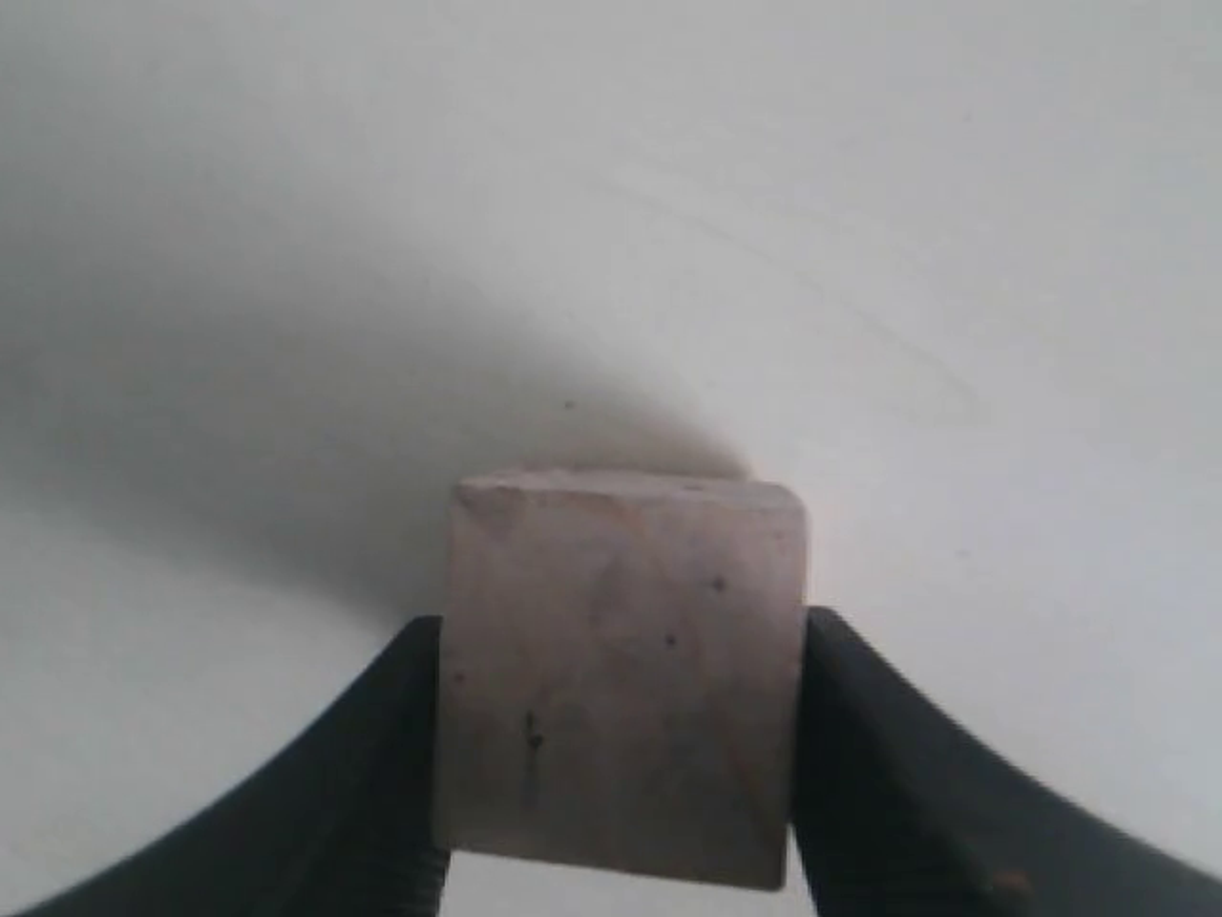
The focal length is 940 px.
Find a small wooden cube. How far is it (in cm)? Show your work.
Location: (625, 625)
Endpoints: (441, 660), (797, 688)
Apparent size = √((797 - 441)² + (688 - 660)²) = 357 px
Actual size ≈ 3.7 cm
Depth = focal length · actual size / apparent size = 940 · 3.7 / 357 = 9.7 cm
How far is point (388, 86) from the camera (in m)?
0.149
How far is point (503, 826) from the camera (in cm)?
10.0
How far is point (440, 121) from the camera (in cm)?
14.8
